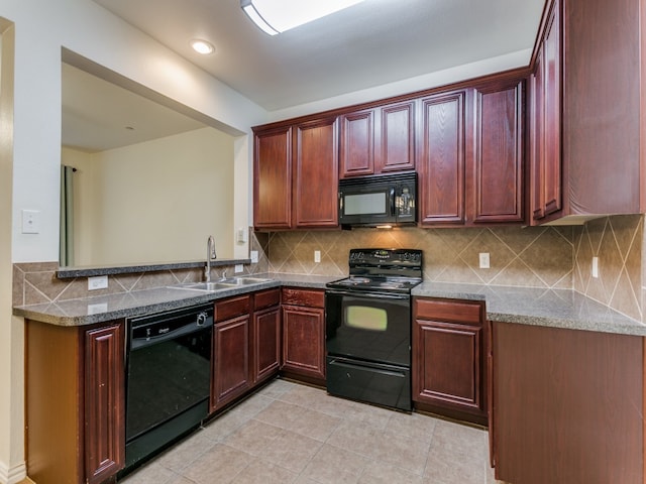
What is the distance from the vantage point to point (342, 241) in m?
3.18

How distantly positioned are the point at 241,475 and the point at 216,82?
2.95 m

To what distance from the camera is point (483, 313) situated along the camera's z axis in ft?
6.93

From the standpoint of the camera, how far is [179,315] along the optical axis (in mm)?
1897

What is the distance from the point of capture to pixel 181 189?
4.32 meters

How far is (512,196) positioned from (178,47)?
2652 mm

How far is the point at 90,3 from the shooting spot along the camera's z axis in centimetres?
191

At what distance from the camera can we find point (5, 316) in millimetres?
1627

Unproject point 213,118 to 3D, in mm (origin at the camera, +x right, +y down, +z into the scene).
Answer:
(-975, -1101, 2842)

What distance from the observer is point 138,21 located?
2094 millimetres

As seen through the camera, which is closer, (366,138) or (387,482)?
(387,482)

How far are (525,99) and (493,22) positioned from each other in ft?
1.80

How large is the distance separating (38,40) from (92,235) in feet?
14.8

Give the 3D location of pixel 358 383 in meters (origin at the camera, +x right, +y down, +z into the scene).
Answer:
(0.28, 1.09, 2.46)

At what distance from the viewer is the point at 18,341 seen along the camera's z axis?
1.64 m

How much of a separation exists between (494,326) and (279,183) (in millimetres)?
2258

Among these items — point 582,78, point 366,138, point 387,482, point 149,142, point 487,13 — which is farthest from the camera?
point 149,142

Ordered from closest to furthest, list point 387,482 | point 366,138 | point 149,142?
point 387,482 → point 366,138 → point 149,142

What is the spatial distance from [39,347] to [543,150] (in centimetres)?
284

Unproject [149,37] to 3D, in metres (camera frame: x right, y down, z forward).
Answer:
(-1.21, -1.43, 2.24)

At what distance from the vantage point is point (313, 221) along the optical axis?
297cm

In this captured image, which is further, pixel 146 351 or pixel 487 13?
pixel 487 13

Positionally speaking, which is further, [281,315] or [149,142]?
[149,142]
